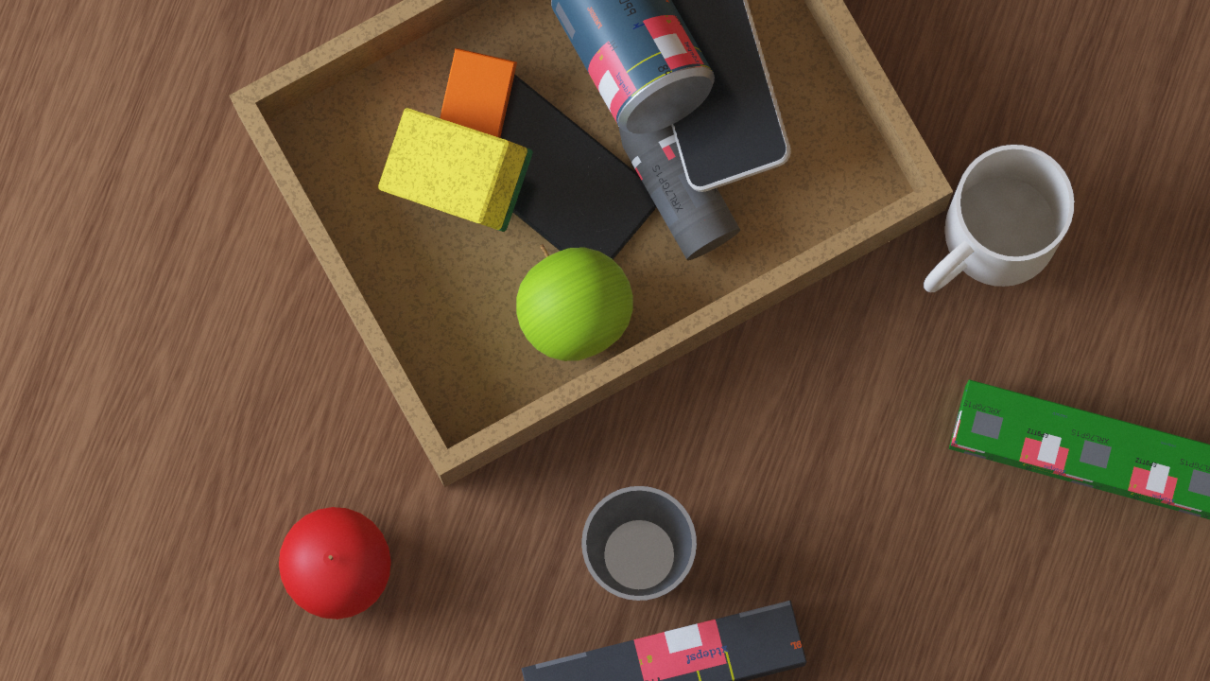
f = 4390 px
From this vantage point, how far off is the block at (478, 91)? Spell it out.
three hundred four centimetres
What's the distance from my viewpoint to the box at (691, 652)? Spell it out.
two hundred ninety-nine centimetres
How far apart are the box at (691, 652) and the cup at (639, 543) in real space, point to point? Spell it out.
nine centimetres
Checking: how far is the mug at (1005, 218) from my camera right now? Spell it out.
three hundred six centimetres
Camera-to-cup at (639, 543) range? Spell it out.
three hundred three centimetres
